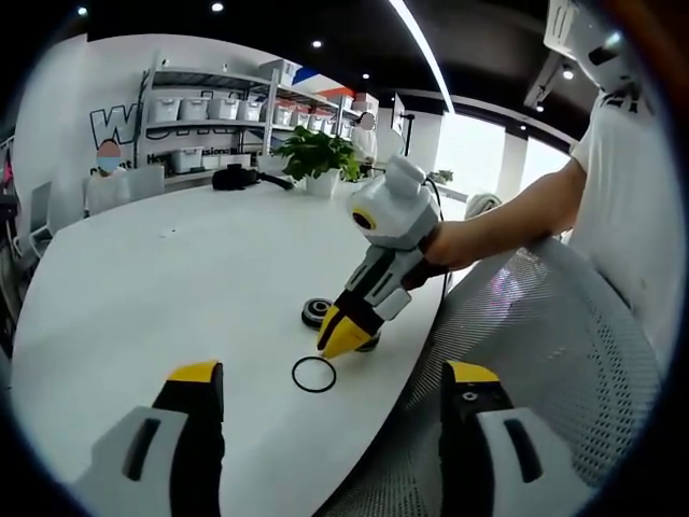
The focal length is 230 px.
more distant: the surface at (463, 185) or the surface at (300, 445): the surface at (463, 185)
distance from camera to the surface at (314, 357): 0.23 metres
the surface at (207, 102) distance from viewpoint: 1.55 metres
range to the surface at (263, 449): 0.13 metres
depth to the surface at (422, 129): 4.74 metres
